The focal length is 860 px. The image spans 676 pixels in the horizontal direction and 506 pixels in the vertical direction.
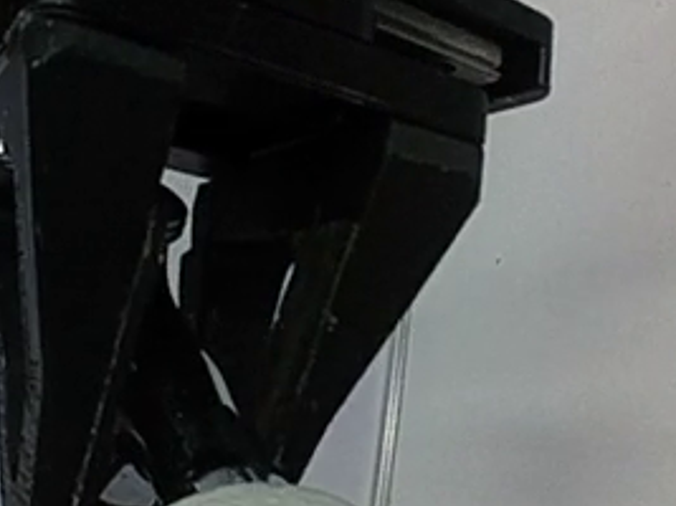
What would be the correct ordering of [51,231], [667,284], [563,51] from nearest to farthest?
[51,231] < [667,284] < [563,51]

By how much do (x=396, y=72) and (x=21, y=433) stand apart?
7.5 centimetres

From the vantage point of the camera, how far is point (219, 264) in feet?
0.523

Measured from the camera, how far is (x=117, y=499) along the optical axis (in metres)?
0.126

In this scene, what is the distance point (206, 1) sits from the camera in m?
0.103

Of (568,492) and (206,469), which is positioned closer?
(206,469)

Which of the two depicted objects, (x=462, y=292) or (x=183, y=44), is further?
(x=462, y=292)

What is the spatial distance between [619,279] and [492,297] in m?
0.114

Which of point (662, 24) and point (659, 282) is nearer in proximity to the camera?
point (659, 282)

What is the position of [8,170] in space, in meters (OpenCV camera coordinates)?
(-0.049, -0.012, 0.122)

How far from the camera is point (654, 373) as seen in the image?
1.424 ft

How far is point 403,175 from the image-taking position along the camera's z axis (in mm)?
122

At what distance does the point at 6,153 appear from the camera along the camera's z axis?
11.7 centimetres

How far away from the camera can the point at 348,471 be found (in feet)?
2.109

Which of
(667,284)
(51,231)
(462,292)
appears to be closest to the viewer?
(51,231)

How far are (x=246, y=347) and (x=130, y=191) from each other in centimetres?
5.7

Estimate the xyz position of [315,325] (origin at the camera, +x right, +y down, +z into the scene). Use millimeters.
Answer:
(-3, 11, 126)

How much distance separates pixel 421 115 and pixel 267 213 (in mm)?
37

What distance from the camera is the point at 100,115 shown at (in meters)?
0.097

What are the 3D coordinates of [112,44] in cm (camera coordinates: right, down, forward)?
(-2.6, -2.4, 9.6)

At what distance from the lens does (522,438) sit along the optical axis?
511 mm

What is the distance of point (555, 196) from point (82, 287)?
0.474 m

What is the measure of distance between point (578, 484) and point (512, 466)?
0.191 ft
